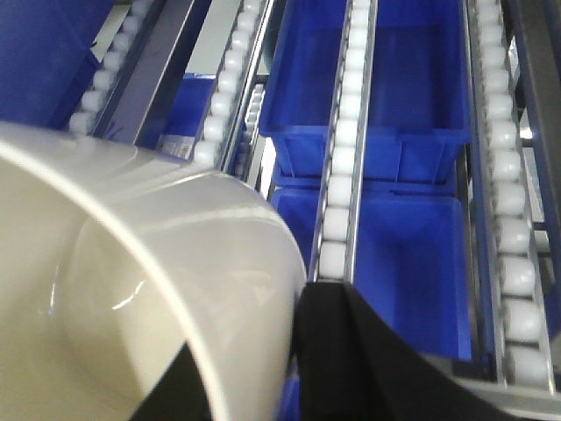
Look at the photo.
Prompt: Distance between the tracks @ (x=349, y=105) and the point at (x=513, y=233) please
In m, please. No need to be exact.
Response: 0.21

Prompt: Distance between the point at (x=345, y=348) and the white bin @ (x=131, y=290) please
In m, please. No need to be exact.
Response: 0.10

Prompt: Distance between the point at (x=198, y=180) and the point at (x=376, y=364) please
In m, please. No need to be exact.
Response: 0.06

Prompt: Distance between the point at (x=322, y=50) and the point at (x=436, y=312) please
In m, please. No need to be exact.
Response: 0.61

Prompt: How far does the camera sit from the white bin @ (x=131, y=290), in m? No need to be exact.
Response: 0.16

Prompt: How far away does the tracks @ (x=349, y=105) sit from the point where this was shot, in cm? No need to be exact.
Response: 48

